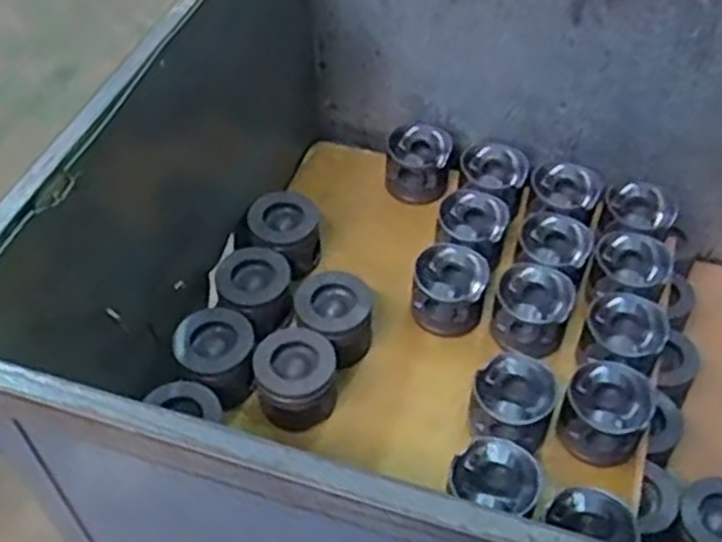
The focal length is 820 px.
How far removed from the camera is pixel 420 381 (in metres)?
0.96

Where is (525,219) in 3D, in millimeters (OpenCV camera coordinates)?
(210, -65, 1045)

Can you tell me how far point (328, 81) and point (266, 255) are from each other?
12.37 inches

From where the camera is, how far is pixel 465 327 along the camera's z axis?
3.189ft

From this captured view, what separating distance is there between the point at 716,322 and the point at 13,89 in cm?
135.6

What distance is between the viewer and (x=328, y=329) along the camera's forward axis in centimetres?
91.0

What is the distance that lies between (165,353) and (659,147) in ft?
2.21

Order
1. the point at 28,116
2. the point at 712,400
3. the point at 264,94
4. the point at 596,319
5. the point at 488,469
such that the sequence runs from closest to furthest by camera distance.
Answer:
1. the point at 488,469
2. the point at 596,319
3. the point at 712,400
4. the point at 264,94
5. the point at 28,116

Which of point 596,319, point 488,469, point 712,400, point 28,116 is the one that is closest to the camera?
point 488,469

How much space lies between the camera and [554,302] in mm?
966

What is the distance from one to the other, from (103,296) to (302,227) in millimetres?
267

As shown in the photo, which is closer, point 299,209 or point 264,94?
point 299,209

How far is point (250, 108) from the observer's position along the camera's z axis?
1.21 meters

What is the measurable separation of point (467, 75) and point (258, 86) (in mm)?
305

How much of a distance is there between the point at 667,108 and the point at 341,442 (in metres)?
0.57

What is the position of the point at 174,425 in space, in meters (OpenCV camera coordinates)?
(-0.112, 0.092, 0.490)

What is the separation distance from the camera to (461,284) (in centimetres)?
97.3

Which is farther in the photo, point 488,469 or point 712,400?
point 712,400

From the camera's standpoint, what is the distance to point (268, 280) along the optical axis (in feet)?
3.17

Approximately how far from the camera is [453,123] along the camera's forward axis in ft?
3.73

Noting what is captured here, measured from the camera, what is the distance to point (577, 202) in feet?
3.47

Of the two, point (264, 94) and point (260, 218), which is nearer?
point (260, 218)

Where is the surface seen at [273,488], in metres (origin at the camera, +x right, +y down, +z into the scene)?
(-0.052, 0.130, 0.488)
